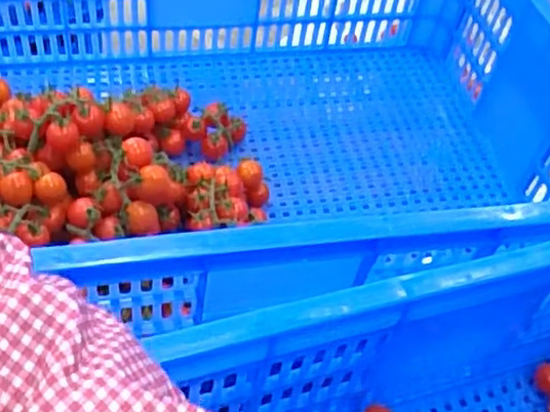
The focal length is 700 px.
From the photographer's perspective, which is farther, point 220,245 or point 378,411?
point 378,411

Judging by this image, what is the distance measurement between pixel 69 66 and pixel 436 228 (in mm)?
468

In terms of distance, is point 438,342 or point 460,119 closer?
point 438,342

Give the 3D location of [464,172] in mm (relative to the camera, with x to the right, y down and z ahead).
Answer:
(195, -35, 741)

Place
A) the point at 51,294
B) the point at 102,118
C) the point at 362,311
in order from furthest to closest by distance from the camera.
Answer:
1. the point at 102,118
2. the point at 362,311
3. the point at 51,294

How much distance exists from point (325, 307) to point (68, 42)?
0.489m

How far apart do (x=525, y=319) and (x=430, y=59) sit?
419 mm

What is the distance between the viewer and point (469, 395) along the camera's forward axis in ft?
1.897

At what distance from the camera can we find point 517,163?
713 mm

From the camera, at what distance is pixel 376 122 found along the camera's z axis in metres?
0.786

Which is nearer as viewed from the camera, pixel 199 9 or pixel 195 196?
pixel 195 196

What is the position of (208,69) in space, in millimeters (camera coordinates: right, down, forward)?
(-76, -157, 796)

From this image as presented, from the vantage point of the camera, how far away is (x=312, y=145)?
0.750m

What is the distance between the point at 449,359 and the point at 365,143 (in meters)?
0.294

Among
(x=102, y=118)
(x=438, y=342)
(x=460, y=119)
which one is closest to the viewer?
(x=438, y=342)

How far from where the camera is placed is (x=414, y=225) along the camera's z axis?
0.496m

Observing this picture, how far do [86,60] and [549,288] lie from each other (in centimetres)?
53.5

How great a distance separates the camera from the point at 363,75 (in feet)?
2.752

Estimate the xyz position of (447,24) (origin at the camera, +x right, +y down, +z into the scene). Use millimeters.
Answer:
(201, -213, 829)

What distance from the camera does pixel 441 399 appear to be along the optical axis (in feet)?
1.875

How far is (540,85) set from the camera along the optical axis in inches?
26.82

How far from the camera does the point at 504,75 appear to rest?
2.444 ft

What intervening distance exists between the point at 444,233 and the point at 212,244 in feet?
0.546
